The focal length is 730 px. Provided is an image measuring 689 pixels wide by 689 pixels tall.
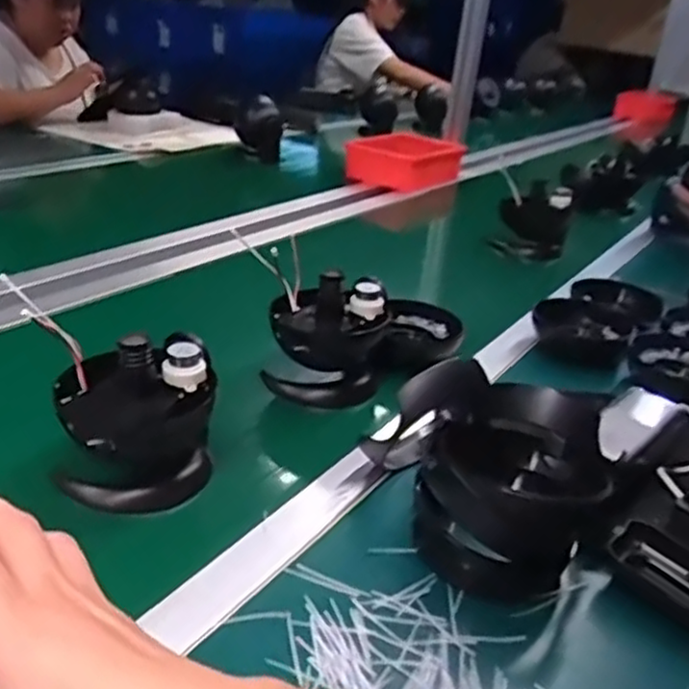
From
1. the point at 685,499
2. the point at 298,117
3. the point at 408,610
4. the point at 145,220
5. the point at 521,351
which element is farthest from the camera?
the point at 298,117

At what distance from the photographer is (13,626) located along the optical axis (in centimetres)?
21.8

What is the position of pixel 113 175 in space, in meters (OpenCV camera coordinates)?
(-0.561, -0.409, 1.758)

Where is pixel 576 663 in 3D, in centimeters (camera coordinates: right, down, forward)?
(17.5, 24.0, 54.5)

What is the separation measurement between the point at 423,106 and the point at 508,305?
3.132 feet

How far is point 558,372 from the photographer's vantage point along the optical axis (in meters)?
0.839

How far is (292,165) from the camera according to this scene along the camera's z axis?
205.1cm

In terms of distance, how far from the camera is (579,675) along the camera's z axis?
54.3cm

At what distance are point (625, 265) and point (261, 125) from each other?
0.832 meters

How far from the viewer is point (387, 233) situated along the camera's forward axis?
171.8cm

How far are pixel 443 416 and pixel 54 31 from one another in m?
1.612

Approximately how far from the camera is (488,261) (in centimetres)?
159.5

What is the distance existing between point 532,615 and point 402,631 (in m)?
0.097

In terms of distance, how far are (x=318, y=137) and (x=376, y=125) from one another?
8.20 inches

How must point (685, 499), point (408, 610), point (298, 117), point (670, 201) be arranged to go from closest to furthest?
point (408, 610) < point (685, 499) < point (670, 201) < point (298, 117)

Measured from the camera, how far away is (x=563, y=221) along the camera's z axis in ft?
3.841

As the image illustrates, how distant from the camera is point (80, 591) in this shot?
24.6 cm

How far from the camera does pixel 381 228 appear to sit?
66.91 inches

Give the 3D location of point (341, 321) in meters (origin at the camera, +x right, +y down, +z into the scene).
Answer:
(-0.003, -0.022, 0.706)

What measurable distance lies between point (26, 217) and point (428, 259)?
3.085ft

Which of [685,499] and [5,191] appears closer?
[685,499]

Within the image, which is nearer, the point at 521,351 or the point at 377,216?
the point at 521,351

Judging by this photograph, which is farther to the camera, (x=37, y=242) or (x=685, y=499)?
(x=37, y=242)
